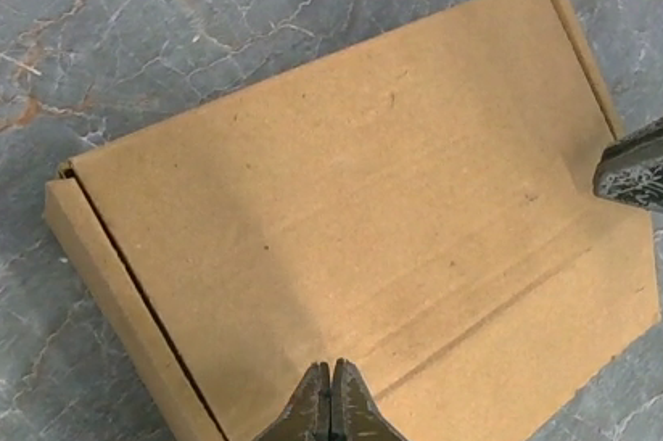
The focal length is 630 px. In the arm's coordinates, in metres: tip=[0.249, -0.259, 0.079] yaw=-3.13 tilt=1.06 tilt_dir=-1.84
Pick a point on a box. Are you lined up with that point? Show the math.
Box: pixel (382, 208)
Going straight down, the gripper lands at: (241, 381)
Offset right in the image ≈ 0.025 m
Offset up in the image ≈ 0.049 m
Image right, in the arm's axes = (cos(yaw), sin(yaw)) = (cos(-3.13), sin(-3.13)) = (-1.000, -0.012)
Image up, in the arm's axes = (-sin(yaw), cos(yaw)) = (0.012, -1.000)
Move = offset right × image right + offset up × image up = 0.025 × (-1.000, -0.012) + 0.049 × (0.012, -1.000) = (-0.024, -0.049) m
Goal = tip + move = (0.249, -0.259) + (-0.024, -0.049) = (0.225, -0.308) m
Distance to move = √((-0.024)² + (-0.049)²) = 0.055 m
Lined up (within 0.02 m)? 0.055 ≥ 0.02, so no
